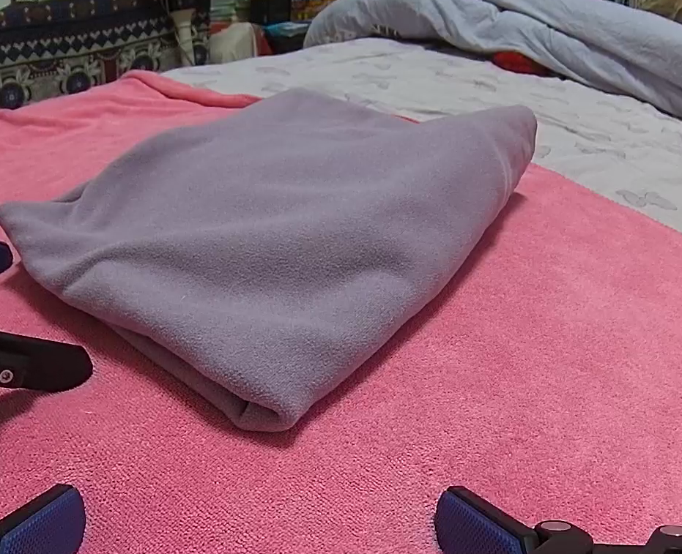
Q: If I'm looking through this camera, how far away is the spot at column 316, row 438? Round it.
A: The depth is 0.16 m.
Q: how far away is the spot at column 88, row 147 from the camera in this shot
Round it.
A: The camera is 0.41 m from the spot at column 88, row 147.
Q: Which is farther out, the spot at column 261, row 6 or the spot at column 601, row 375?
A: the spot at column 261, row 6
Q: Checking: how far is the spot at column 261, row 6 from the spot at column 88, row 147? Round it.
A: Estimated: 1.52 m.
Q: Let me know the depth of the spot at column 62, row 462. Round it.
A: Approximately 0.14 m.
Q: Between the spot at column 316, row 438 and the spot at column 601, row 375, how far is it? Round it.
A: Around 0.12 m.
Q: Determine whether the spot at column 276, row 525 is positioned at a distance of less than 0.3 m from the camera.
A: Yes.
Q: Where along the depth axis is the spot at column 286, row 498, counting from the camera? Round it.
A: Estimated at 0.14 m.
